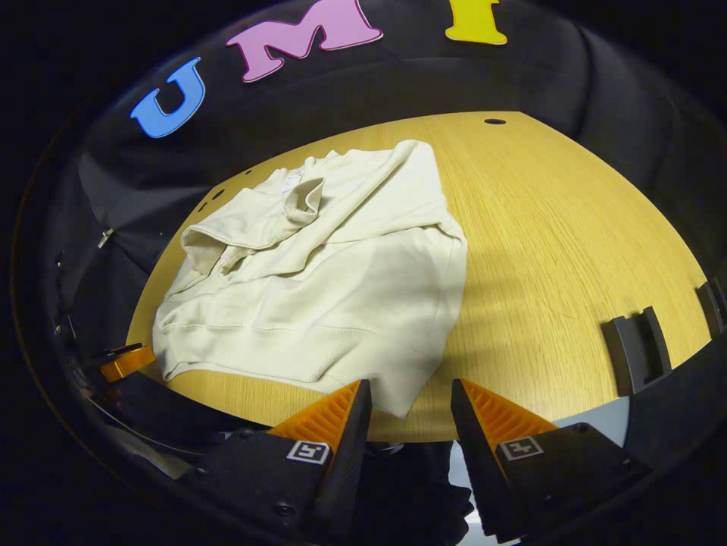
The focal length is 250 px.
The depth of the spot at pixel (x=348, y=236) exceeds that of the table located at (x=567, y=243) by 10 cm.
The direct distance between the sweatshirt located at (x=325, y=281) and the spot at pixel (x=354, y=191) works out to 16 cm.
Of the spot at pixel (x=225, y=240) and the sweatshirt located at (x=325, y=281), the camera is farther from the spot at pixel (x=225, y=240).
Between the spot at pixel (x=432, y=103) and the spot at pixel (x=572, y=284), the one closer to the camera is the spot at pixel (x=572, y=284).
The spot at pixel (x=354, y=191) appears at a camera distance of 31 cm.
